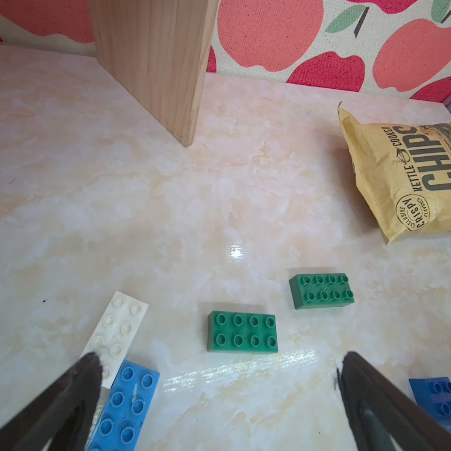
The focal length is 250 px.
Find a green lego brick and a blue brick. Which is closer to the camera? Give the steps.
Green lego brick: at (239, 332), depth ≈ 23.3 cm
Blue brick: at (118, 428), depth ≈ 18.1 cm
Comparison: 18.1 < 23.3
Closer to the camera: blue brick
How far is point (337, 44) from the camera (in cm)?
48.6
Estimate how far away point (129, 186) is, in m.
0.300
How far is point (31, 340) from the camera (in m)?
0.209
